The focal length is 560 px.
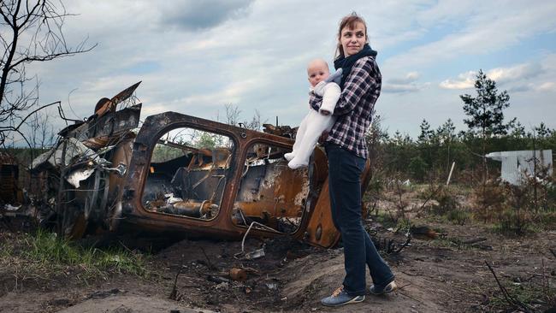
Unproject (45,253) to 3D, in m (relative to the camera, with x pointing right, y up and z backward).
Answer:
(-2.09, -0.87, -5.03)

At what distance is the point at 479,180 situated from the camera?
11688 millimetres

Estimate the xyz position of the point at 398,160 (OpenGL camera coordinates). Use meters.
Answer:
(4.89, -0.16, -22.77)

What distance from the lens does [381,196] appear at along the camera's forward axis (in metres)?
13.6

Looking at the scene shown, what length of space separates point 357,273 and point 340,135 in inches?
37.6

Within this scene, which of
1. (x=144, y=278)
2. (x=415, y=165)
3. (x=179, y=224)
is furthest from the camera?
(x=415, y=165)

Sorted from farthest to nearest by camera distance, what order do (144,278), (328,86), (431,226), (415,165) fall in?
(415,165) → (431,226) → (144,278) → (328,86)

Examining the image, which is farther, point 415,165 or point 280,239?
point 415,165

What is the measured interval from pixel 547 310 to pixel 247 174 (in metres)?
3.65

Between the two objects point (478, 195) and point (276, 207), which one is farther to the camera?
point (478, 195)

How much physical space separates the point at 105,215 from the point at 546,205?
28.6ft

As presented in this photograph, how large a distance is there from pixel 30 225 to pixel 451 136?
2211cm

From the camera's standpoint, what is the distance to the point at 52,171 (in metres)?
6.64

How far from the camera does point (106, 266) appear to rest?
4.91 m

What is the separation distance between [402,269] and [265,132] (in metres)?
2.14

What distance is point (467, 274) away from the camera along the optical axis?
18.0ft

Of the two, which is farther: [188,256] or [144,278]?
[188,256]

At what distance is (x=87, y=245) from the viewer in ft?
19.5

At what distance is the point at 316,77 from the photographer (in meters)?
3.93

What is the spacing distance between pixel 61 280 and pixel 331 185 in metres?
2.36

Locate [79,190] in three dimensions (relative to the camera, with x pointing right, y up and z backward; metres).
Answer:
(-2.01, -0.34, -5.68)

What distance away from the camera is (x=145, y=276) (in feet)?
15.9

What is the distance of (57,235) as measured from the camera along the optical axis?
19.8ft
